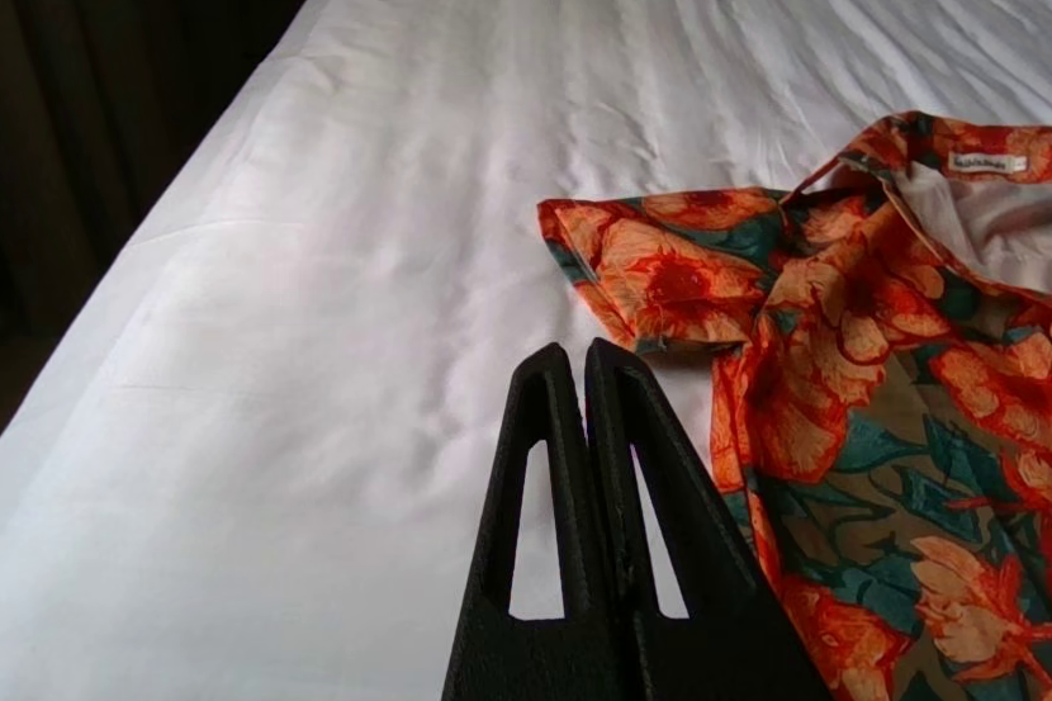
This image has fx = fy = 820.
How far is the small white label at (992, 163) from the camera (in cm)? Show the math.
True size ≈ 6.0 cm
Edges: (949, 163), (1027, 163)
Size in pixels = 1027 - 949 = 78 px
Distance = focal length · true size / size in pixels = 820 · 6.0 / 78 = 63.1 cm
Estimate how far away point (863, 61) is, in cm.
85.2
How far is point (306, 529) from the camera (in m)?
0.321
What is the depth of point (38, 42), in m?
1.272
